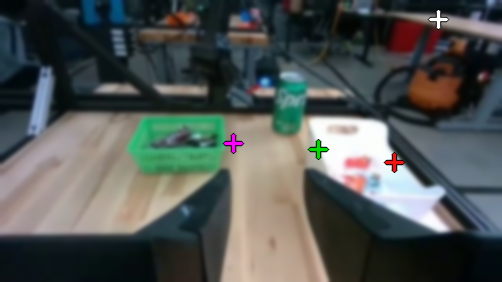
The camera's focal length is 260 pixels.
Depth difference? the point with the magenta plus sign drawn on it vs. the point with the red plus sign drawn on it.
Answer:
About 120 millimetres further away.
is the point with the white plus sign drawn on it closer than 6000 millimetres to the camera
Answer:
yes
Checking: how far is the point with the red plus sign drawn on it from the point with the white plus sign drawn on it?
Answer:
roughly 3087 millimetres
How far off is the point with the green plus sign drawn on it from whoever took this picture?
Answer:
Roughly 373 millimetres from the viewpoint.
